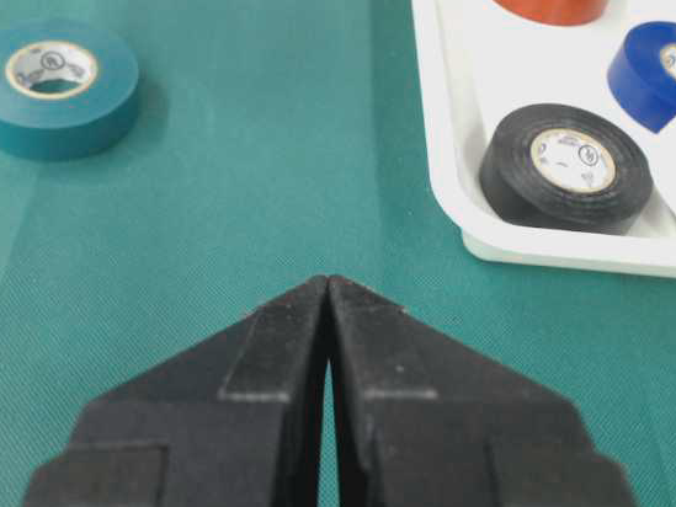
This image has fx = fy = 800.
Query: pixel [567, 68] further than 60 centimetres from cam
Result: No.
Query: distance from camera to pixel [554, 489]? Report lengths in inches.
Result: 3.2 inches.
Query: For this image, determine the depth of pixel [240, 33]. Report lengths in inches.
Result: 15.4 inches.
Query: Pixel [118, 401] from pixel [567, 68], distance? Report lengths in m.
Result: 0.360 metres.
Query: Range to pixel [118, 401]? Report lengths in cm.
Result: 9.6 centimetres.
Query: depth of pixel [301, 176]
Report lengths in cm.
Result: 33.7 centimetres.
